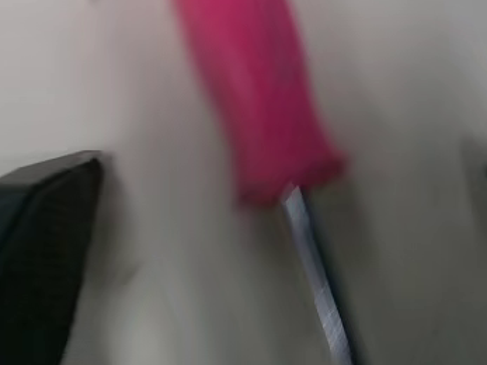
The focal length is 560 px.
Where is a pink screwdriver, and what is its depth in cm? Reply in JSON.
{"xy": [242, 35], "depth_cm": 10.2}
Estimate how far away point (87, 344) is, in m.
0.091
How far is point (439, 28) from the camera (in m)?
0.122
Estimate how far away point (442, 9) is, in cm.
12.4
